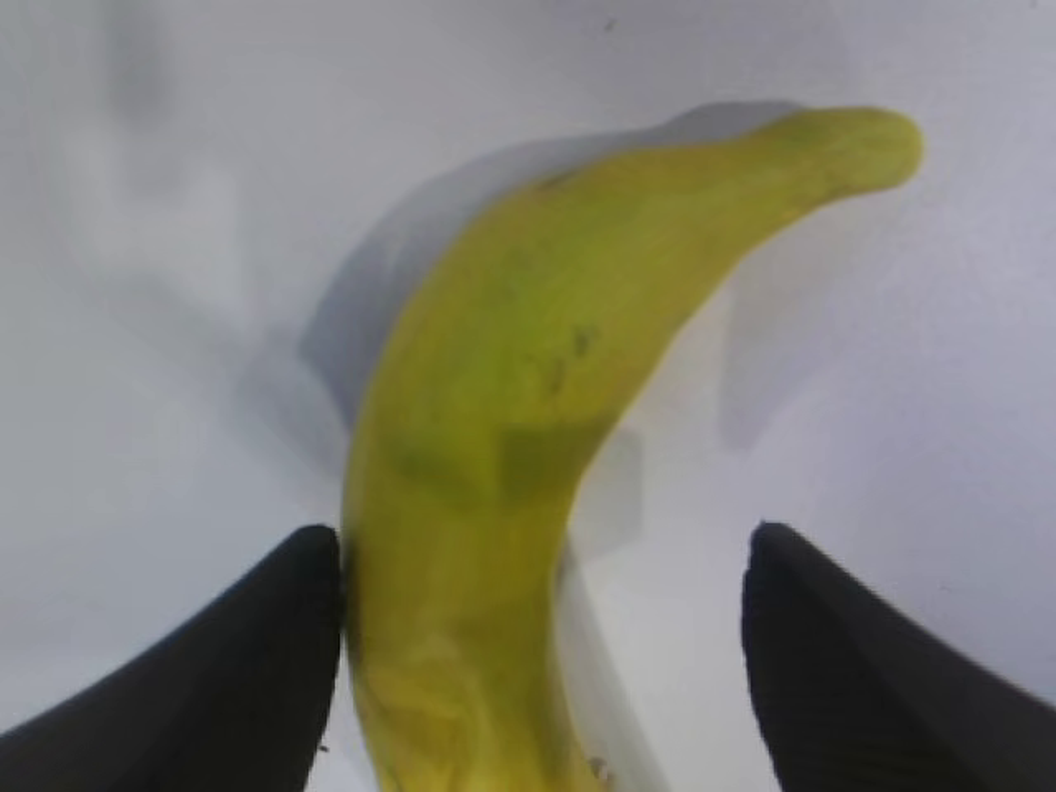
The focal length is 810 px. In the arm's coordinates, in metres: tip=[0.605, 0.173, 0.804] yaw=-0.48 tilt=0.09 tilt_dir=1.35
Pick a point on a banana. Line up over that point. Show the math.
Banana: at (528, 429)
Spot straight below the gripper: (543, 583)
Gap right in the image: about -0.002 m
Gap up in the image: about 0.026 m
Image right, in the arm's axes = (cos(yaw), sin(yaw)) = (cos(-0.48), sin(-0.48)) = (0.887, -0.462)
Image up, in the arm's axes = (-sin(yaw), cos(yaw)) = (0.462, 0.887)
Move = gap right * image right + gap up * image up = -0.002 * (0.887, -0.462) + 0.026 * (0.462, 0.887) = (0.010, 0.024) m
New position = tip + move = (0.605, 0.173) + (0.010, 0.024) = (0.615, 0.197) m
Distance to move = sqrt(0.010^2 + 0.024^2) = 0.026 m
Lined up already (within 0.02 m)? 0.026 >= 0.02, so no
